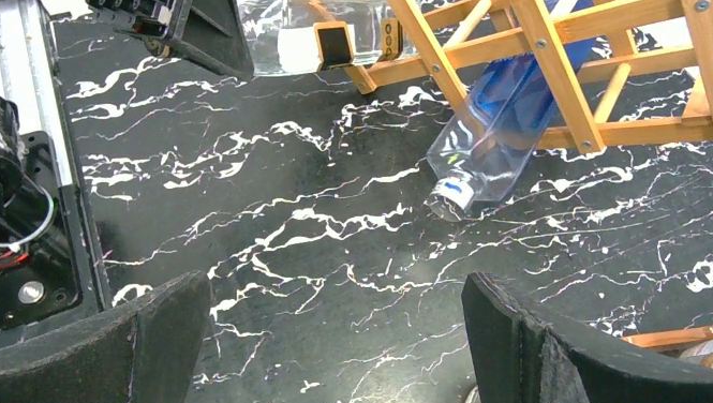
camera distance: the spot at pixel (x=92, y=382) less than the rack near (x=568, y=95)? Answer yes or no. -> Yes.
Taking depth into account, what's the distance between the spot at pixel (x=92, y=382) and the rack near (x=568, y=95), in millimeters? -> About 365 millimeters.
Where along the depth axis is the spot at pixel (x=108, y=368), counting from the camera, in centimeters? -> About 8.5 centimeters.
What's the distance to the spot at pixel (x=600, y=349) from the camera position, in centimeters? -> About 8.1 centimeters.
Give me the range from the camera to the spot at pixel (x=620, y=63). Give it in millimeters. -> About 435 millimeters.
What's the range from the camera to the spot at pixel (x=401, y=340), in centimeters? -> About 39.8 centimeters.
